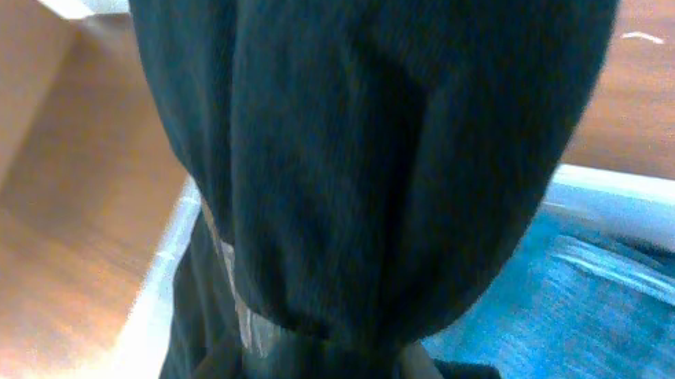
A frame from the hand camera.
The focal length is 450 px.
Query: Tell me the distance from the camera to the surface at <146, 89>.
Result: The surface at <146, 89> is at a depth of 68.5 centimetres.
Query: Would the surface at <619, 295> be more than 46 centimetres from the camera in this shot?
Result: no
Query: Length of the straight line joining the surface at <447, 258> and the surface at <146, 89>?
Result: distance from the surface at <447, 258> to the surface at <146, 89> is roughly 71.9 centimetres
Query: How long would a straight line from the surface at <528, 356> to the surface at <0, 55> be?
Result: Straight-line distance, the surface at <528, 356> to the surface at <0, 55>: 92.8 centimetres.
Query: Say which is more distant from the camera: the surface at <447, 258> or the surface at <528, 356>.
Result: Of the surface at <447, 258> and the surface at <528, 356>, the one with the larger depth is the surface at <528, 356>.
